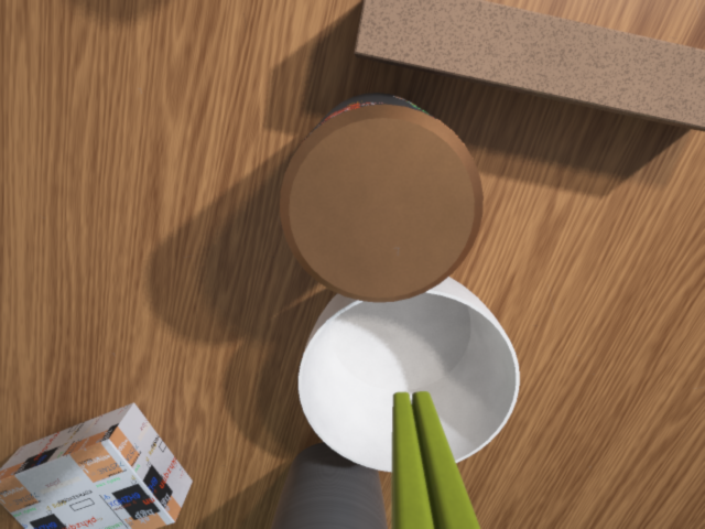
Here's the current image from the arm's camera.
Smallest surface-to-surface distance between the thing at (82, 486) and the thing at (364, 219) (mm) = 201
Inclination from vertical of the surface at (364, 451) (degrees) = 3
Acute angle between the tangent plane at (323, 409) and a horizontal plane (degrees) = 84
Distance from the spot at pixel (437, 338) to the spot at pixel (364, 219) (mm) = 159
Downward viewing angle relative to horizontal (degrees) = 68
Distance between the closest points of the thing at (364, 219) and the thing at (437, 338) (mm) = 14
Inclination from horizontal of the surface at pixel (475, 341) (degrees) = 69
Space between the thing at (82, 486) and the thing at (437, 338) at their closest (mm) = 138
